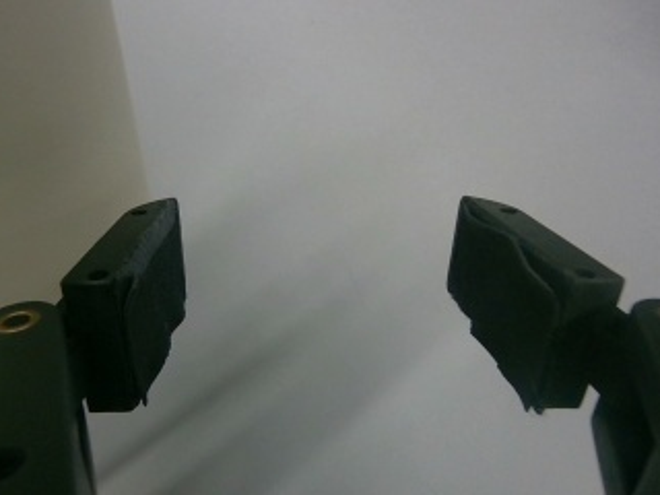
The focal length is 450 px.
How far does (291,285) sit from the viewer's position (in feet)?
0.553

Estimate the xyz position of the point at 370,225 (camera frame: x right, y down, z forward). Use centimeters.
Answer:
(1.6, -0.9, 18.7)

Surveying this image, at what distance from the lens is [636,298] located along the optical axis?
7.97 inches

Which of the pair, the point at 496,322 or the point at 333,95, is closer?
the point at 496,322

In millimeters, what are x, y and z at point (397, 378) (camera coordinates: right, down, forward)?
(24, 47, 164)

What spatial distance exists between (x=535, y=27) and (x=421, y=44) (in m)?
0.076

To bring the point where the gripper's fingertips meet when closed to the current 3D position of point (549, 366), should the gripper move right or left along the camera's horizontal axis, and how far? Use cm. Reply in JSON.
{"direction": "right", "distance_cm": 4.3}

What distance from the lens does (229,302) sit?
0.526 feet

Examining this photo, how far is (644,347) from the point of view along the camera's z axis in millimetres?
68

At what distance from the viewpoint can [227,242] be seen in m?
0.169

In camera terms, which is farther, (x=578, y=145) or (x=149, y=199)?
(x=578, y=145)

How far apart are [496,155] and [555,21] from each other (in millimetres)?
116

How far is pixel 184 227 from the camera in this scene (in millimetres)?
168

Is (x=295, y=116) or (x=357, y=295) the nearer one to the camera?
(x=357, y=295)

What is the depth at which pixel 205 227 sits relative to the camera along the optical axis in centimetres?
17.0

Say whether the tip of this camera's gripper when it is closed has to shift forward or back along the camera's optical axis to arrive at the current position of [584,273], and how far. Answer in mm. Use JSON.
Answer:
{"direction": "back", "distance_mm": 28}

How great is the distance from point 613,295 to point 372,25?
205 millimetres

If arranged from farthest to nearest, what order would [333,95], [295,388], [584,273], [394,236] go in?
[333,95] > [394,236] > [295,388] > [584,273]

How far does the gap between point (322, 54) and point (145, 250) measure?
17.2 centimetres

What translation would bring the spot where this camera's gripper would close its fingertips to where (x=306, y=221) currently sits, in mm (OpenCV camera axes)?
(-4, -6, 73)

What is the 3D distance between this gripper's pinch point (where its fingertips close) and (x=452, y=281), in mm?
37

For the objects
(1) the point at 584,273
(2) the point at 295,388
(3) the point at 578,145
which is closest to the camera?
(1) the point at 584,273

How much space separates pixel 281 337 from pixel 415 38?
0.176 metres

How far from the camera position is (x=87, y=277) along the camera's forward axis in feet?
0.231

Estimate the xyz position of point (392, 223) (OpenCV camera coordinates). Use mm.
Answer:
(26, -10, 190)

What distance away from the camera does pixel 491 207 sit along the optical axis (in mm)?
102

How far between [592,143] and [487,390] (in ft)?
0.474
